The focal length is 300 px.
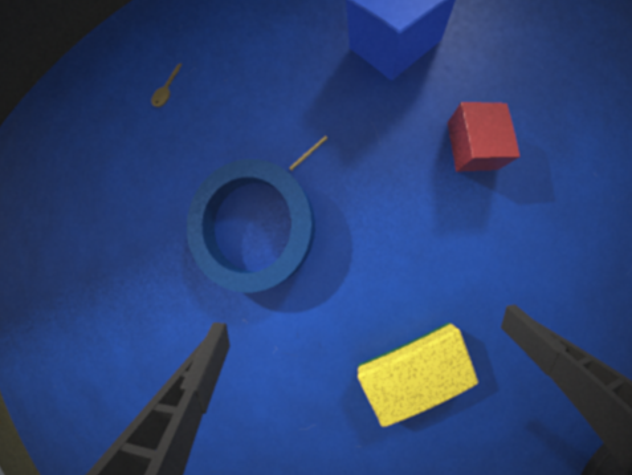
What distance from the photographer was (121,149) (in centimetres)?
27.7

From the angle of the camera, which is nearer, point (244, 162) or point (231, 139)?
point (244, 162)

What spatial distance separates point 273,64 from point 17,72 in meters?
0.613

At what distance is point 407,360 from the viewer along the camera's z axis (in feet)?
0.677

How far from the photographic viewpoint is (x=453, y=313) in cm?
22.7

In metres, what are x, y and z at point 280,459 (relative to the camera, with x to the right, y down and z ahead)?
(-0.034, 0.222, 0.241)

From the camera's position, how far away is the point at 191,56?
27.0 cm

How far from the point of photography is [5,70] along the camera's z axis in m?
0.302

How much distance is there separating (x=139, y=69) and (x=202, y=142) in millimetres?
156

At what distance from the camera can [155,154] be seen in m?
0.269

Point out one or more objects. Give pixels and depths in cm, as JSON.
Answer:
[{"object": "block", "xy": [482, 137], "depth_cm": 18.9}, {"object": "key", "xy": [164, 92], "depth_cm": 26.9}, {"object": "sponge", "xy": [418, 374], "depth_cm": 20.5}]

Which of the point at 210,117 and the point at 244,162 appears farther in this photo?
the point at 210,117

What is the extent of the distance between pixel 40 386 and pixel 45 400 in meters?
0.023

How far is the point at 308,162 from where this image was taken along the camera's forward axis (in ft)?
0.813

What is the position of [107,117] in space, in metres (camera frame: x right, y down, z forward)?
(-0.255, -0.144, 0.283)

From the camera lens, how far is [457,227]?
0.229 m

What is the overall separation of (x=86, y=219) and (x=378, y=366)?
1.134 ft
